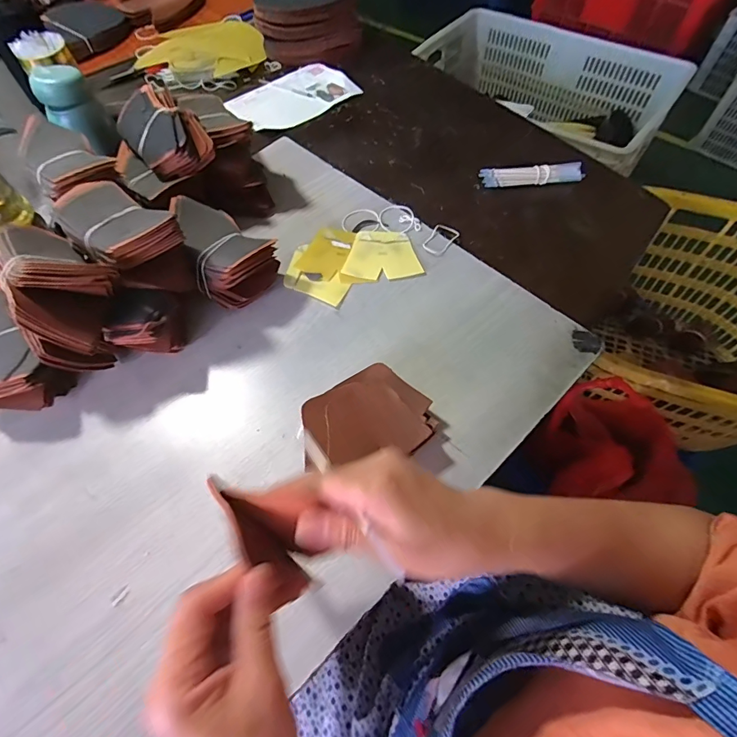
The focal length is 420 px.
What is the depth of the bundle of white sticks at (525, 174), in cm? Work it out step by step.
Opposite edges: (479, 180), (584, 172)
True span ≈ 15.0 cm
Span in the image = √((584 - 479)² + (180 - 172)²) = 105 px
Distance from the camera = focal length · true span / span in the image = 420 · 15.0 / 105 = 60.0 cm
